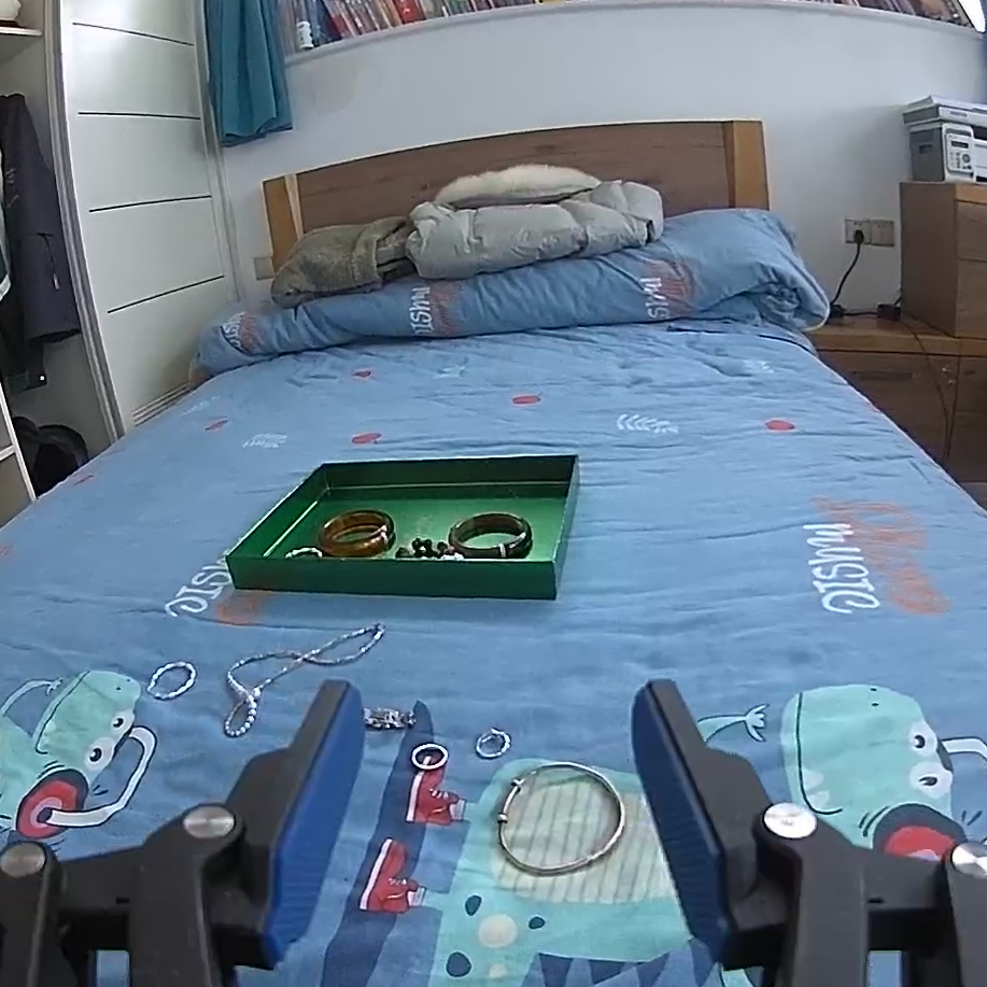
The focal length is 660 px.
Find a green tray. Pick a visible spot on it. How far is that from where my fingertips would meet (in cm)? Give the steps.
Where the fingertips would meet: at (504, 701), depth ≈ 12.9 cm
Green tray: at (391, 578), depth ≈ 53.7 cm
Forward = object depth − fingertip depth = 53.7 − 12.9 = 40.8 cm
Right of the fingertips ≈ -9.0 cm
Down from the fingertips ≈ 1.2 cm
Distance = √(forward² + right² + down²) = √(40.8² + (-9.0)² + 1.2²) = 41.8 cm
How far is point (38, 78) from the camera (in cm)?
116.6
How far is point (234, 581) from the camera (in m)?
0.578
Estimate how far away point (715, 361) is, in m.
1.137
